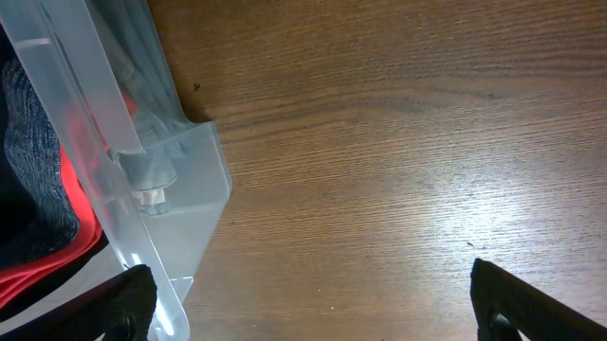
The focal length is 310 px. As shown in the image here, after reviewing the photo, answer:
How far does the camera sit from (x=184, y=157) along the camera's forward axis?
245 millimetres

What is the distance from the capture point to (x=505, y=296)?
75 mm

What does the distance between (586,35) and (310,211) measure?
0.707ft

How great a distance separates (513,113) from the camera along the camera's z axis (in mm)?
210

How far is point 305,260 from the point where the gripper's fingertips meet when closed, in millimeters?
184

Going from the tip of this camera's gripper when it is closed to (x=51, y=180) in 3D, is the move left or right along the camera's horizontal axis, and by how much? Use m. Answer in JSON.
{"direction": "left", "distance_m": 0.134}

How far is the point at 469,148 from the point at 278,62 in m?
0.150

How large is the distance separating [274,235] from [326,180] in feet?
0.226

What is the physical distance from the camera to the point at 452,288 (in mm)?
268

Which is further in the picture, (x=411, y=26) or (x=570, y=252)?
(x=570, y=252)

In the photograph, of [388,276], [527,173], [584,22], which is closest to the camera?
[584,22]

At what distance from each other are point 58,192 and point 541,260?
34.6 centimetres

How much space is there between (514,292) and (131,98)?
0.767 ft

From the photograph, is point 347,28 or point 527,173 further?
point 527,173

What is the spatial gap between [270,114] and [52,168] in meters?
0.134

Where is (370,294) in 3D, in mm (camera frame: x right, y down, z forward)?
(63, 114, 279)

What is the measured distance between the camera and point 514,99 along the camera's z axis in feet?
0.678

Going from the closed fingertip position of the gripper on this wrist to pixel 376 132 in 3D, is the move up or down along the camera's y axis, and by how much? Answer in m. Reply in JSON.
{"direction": "up", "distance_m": 0.062}

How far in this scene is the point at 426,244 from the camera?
25.5cm

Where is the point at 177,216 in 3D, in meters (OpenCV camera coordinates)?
(-0.105, 0.040, 0.263)

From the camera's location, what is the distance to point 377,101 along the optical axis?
21.6 cm

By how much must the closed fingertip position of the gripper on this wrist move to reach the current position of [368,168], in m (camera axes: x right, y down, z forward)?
(0.052, -0.036, 0.140)

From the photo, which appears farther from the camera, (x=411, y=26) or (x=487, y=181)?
(x=487, y=181)

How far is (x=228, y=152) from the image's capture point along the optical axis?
0.242 meters

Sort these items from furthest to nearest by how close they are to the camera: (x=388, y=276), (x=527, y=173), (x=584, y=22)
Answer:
(x=388, y=276)
(x=527, y=173)
(x=584, y=22)

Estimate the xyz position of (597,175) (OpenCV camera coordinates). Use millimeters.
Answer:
(214, 5, 220)

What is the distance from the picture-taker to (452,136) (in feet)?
0.722
